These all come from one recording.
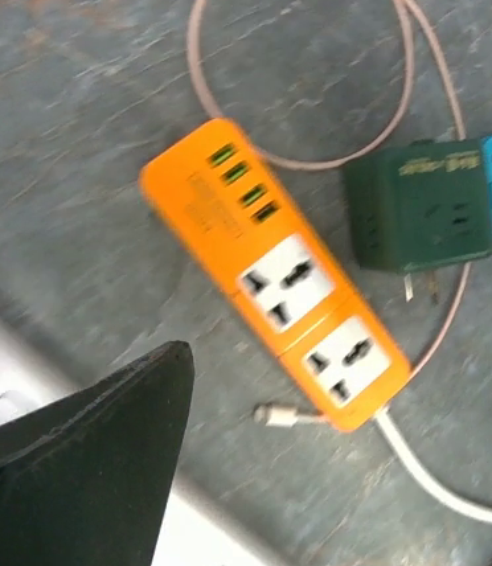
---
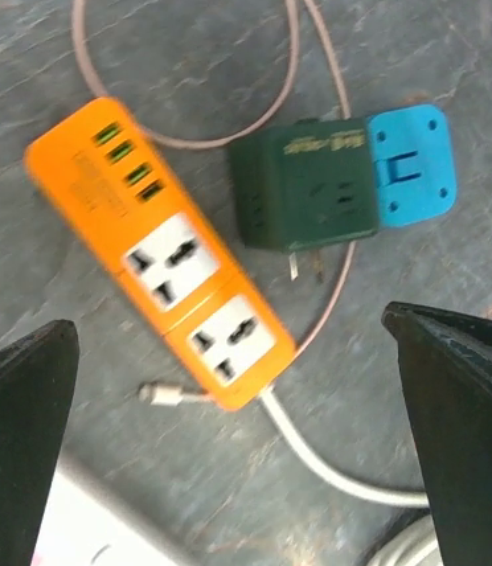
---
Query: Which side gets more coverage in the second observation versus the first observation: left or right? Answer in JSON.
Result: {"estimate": "right"}
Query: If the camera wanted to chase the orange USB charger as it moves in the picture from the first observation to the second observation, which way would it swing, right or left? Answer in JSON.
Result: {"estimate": "left"}
